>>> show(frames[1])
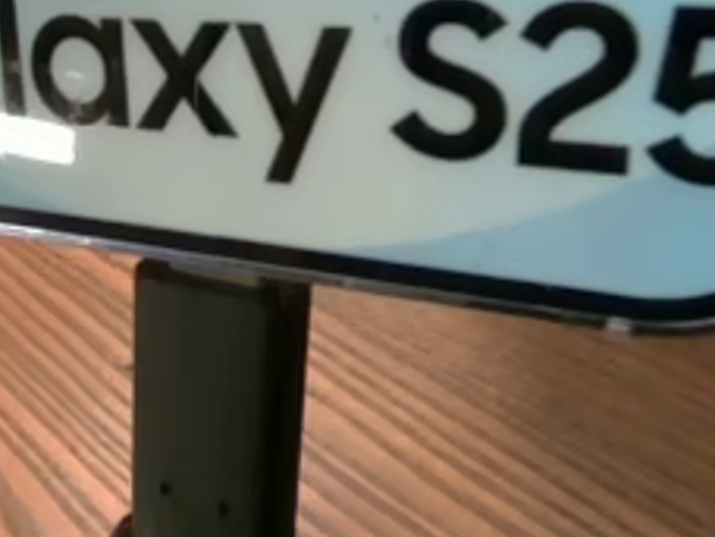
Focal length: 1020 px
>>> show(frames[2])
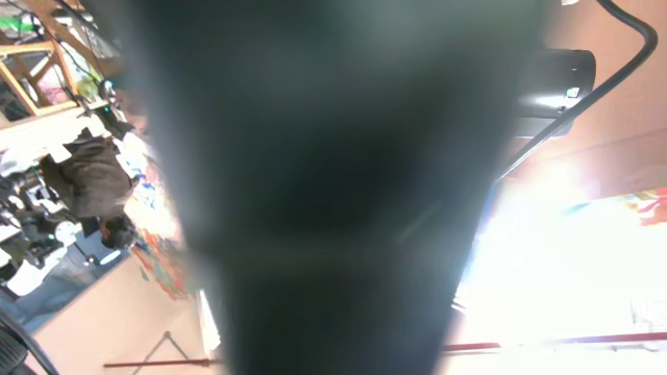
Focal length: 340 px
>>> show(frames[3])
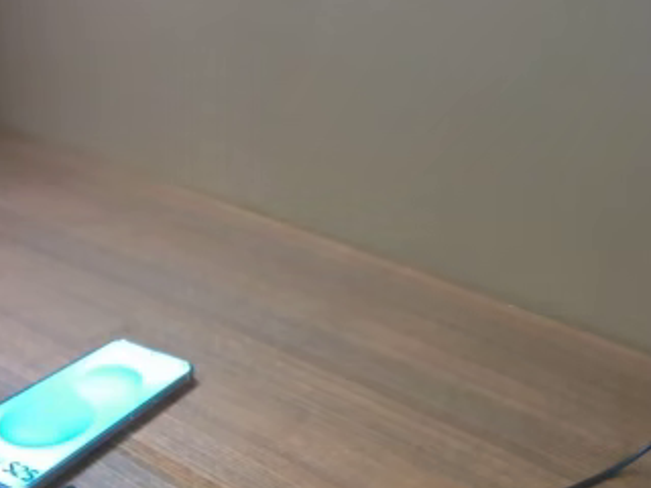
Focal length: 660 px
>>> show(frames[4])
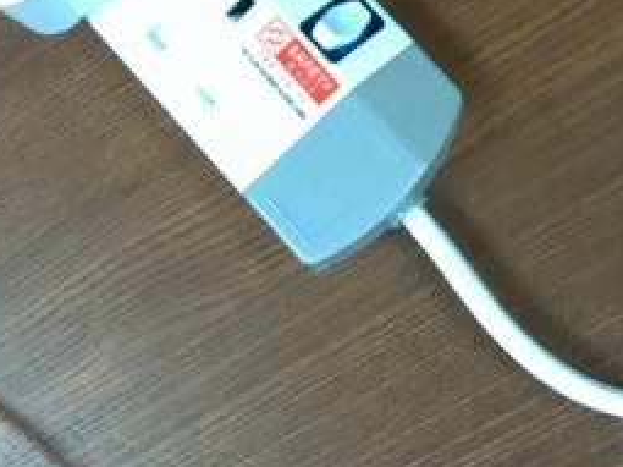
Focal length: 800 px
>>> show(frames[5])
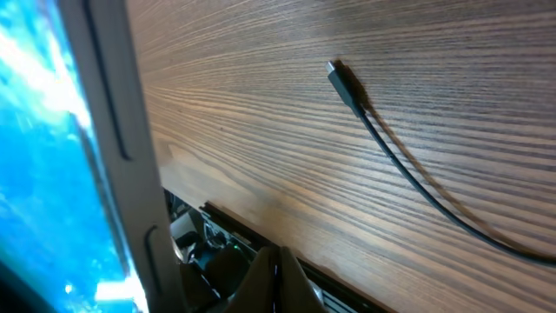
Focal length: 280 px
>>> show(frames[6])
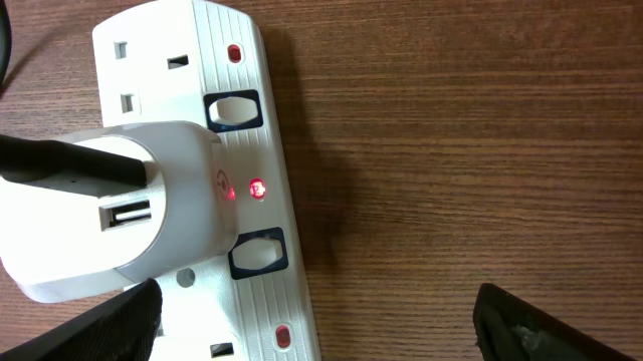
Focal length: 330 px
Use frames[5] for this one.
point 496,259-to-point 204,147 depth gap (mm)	241
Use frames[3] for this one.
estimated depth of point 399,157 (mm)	673
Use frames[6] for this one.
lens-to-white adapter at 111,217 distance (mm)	88
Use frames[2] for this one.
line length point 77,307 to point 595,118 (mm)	3832
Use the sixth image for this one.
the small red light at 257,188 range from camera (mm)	121
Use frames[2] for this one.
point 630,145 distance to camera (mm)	659
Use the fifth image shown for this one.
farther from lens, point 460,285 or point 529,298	point 460,285
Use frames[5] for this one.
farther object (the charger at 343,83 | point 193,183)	point 193,183
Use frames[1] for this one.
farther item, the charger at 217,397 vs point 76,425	point 76,425
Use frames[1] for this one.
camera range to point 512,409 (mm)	251
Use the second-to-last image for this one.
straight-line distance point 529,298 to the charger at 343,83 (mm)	169
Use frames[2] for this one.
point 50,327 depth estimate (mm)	2840
